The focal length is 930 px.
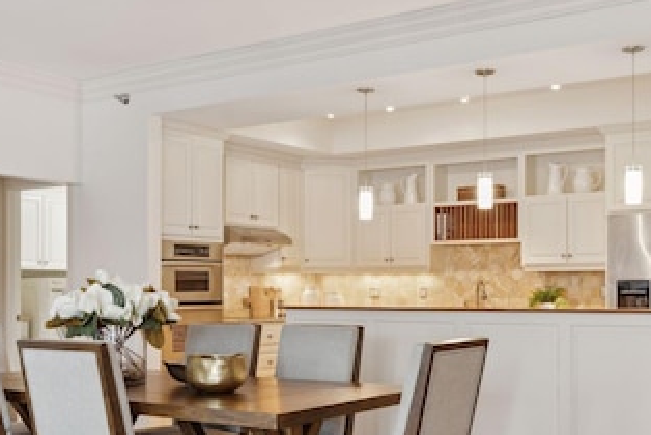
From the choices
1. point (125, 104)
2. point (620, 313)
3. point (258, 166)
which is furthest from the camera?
point (258, 166)

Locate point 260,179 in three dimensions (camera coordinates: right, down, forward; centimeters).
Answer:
(-55, -32, 780)

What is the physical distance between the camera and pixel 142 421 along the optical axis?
655 cm

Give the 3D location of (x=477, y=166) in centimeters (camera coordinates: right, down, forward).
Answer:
(132, -43, 818)

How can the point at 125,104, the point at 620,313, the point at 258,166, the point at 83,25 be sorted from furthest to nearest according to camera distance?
the point at 258,166 > the point at 125,104 > the point at 83,25 > the point at 620,313

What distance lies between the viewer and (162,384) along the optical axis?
12.1 feet

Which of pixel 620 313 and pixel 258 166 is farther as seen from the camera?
pixel 258 166

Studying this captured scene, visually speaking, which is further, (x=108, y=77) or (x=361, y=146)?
(x=361, y=146)

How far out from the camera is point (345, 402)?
10.1ft

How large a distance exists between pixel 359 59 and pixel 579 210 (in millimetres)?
2608

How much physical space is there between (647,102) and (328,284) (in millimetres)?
3284

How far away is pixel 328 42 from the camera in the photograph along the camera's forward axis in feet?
18.5

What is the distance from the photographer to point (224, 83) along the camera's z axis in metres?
6.16

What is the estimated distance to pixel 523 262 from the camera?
7500 mm

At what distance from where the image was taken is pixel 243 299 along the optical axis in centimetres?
808

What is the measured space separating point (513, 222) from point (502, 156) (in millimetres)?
566

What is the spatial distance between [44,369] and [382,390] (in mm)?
1239

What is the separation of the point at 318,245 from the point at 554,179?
2.14m

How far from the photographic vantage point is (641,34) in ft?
15.2

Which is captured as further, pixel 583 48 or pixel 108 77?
pixel 108 77

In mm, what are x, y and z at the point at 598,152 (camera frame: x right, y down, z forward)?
(2178, -515, 7574)

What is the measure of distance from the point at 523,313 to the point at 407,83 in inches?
63.8

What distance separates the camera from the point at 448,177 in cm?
830
